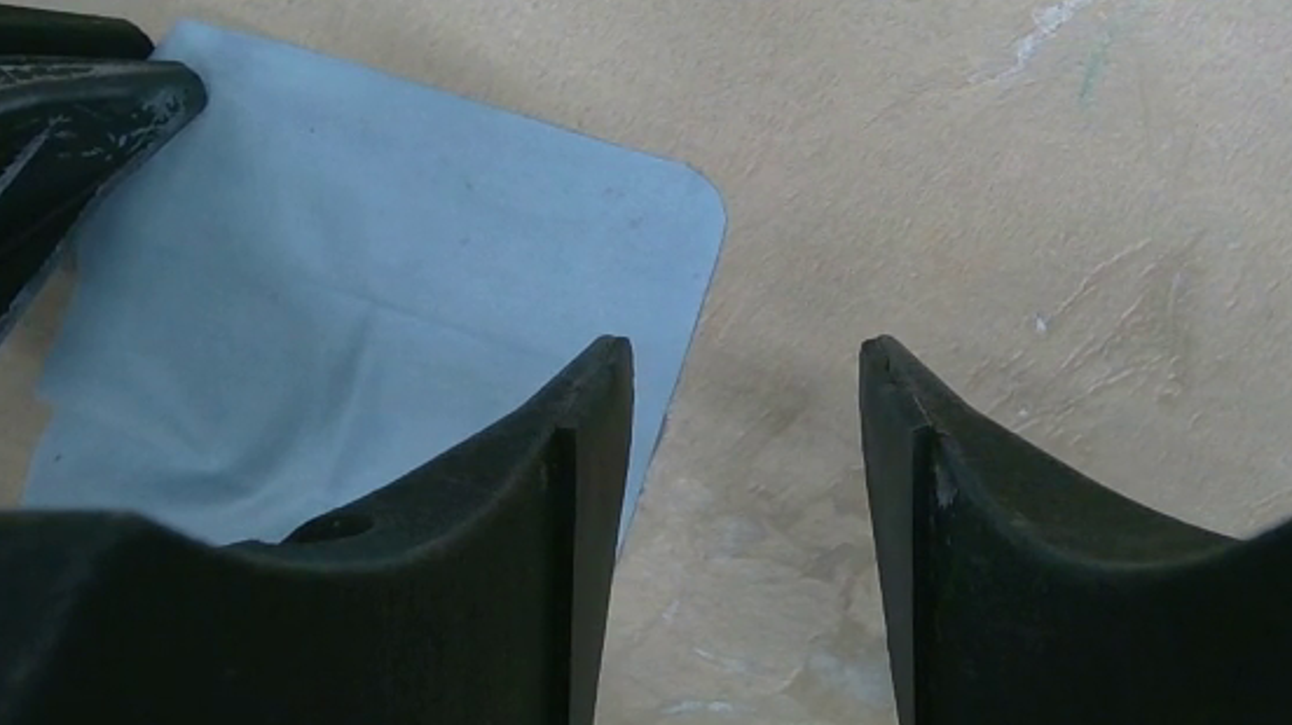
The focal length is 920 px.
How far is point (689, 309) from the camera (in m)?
0.201
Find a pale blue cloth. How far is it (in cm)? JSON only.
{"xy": [359, 258], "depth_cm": 20.2}
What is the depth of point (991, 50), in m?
0.193
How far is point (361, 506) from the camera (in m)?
0.081
